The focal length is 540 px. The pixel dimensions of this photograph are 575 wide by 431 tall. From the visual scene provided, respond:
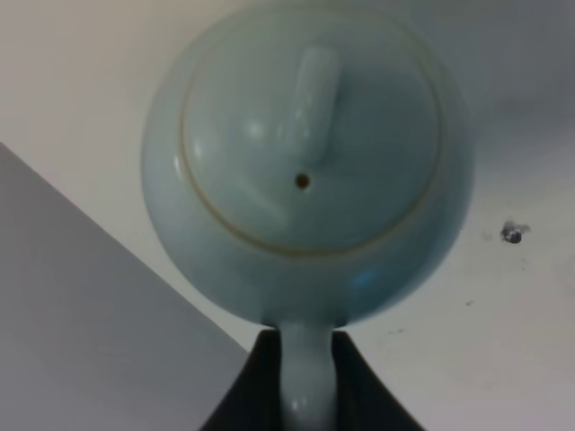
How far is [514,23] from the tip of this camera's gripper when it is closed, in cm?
12.7

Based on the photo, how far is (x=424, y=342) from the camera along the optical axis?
0.289 m

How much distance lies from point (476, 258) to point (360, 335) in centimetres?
9.1

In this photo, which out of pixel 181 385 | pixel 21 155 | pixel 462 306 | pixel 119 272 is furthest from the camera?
pixel 181 385

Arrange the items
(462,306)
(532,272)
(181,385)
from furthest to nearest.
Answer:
(181,385), (462,306), (532,272)

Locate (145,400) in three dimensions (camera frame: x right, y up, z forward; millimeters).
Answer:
(-109, -133, 407)

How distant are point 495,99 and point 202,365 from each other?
278 mm

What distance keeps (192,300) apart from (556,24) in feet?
0.827

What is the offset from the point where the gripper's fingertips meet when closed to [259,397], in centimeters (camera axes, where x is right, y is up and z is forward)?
(-0.9, 0.0, -3.1)

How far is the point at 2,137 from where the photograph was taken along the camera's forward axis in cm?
31.5

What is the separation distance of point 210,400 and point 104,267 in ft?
0.421

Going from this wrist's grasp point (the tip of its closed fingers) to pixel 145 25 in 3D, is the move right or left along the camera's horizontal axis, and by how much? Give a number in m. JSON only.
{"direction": "left", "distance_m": 0.065}

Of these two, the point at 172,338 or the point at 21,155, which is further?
the point at 172,338

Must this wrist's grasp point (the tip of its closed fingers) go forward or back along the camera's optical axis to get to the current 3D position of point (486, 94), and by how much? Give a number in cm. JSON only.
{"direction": "forward", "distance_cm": 7.1}

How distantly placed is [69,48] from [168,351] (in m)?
0.221

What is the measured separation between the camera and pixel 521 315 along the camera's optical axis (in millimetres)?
253

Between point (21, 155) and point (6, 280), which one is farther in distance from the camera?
point (6, 280)

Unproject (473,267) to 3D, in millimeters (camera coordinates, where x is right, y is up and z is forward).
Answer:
(81, -21, 245)

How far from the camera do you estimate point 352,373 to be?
10.1 centimetres

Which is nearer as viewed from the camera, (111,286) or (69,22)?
(69,22)

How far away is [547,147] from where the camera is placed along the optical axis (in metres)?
0.198

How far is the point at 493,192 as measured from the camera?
0.715ft

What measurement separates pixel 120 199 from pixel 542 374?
24.1 cm

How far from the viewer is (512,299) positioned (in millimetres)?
249

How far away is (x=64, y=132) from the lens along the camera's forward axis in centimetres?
29.2

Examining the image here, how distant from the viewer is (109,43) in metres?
0.243

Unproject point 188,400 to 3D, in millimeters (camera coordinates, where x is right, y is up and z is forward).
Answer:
(-77, -133, 405)
